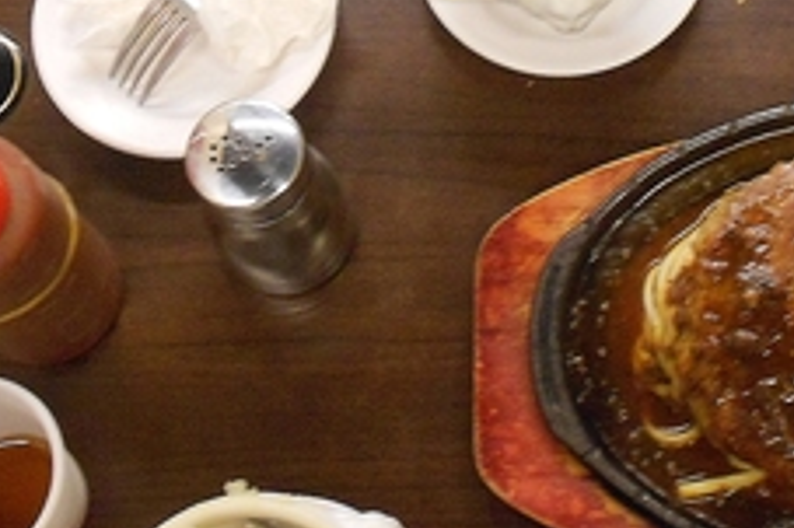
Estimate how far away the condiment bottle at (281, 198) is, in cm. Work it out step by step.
Edge pixels: (223, 103), (316, 289)
Physical size ≈ 8.3 cm
Apparent size = sqrt((316 - 223)^2 + (289 - 103)^2) = 208 px
Focal length ≈ 1570 px
Distance = focal length * physical size / apparent size = 1570 * 8.3 / 208 = 62.6 cm
